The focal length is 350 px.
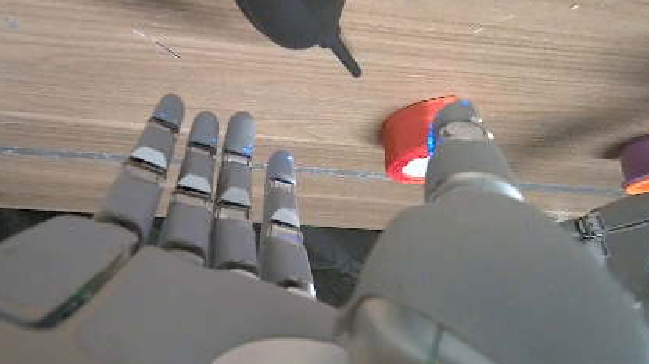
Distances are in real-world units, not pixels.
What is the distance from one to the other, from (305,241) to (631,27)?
0.548 meters

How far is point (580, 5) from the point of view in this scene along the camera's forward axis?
24.6 cm

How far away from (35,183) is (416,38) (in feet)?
1.745

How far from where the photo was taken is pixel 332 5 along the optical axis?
6.81 inches

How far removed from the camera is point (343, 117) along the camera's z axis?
346 mm

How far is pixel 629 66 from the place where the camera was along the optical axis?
30.7cm

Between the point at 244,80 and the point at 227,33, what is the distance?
51 mm

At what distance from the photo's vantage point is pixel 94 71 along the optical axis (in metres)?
0.259

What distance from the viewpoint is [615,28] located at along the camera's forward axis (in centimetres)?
26.7

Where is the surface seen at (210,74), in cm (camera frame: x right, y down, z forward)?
(-9.4, -8.1, 27.4)

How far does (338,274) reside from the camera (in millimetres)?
701

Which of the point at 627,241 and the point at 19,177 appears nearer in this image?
the point at 627,241

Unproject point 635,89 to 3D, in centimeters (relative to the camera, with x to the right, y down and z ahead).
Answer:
(25.9, -7.2, 33.8)

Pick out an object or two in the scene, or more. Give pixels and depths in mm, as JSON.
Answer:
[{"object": "red tape roll", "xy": [418, 144], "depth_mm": 323}]

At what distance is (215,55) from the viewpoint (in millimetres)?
255

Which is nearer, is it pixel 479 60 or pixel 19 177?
pixel 479 60

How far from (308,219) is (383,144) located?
0.324 metres

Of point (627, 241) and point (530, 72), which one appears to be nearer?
point (530, 72)
